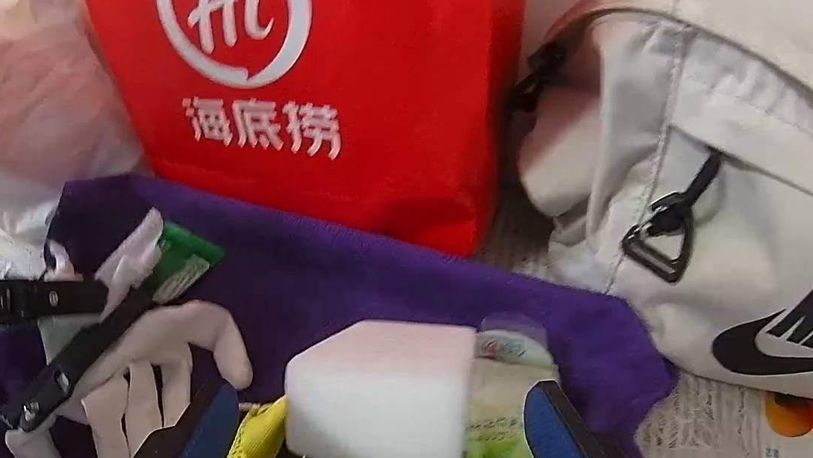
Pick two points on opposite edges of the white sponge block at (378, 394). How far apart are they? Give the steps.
Physical size ≈ 4.8 cm
Edges: (284, 386), (466, 403)
Apparent size = sqrt((466 - 284)^2 + (403 - 386)^2) = 183 px
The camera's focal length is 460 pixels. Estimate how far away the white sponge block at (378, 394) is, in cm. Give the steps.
Depth = focal length * physical size / apparent size = 460 * 4.8 / 183 = 12.1 cm
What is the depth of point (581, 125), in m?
0.20
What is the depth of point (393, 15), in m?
0.16
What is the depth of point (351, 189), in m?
0.23
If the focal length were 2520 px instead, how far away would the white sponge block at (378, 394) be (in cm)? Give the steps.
Depth = focal length * physical size / apparent size = 2520 * 4.8 / 183 = 66.1 cm
